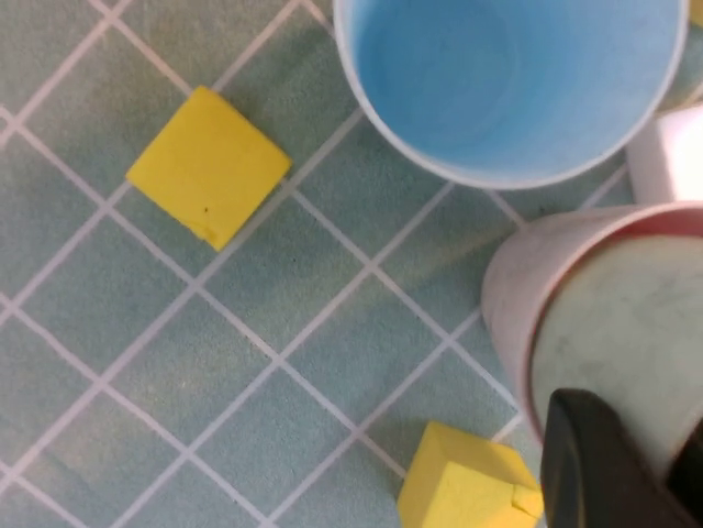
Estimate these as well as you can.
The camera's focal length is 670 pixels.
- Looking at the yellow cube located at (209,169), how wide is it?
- 35 millimetres
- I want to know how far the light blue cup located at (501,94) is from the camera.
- 230 millimetres
